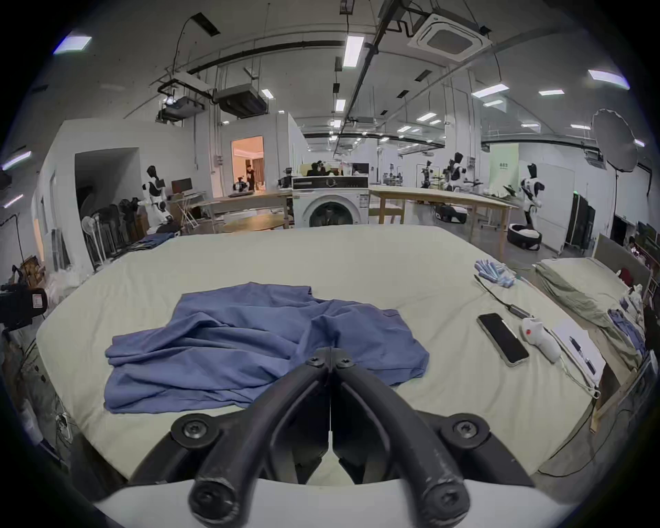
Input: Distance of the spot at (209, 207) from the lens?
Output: 1.4 metres.
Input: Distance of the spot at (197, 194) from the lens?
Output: 4.2 metres.
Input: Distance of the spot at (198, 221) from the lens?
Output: 4.3 metres.
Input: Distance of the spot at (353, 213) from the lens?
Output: 1.5 metres.
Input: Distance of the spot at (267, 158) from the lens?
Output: 5.4 metres.
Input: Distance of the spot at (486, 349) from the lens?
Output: 0.3 metres.
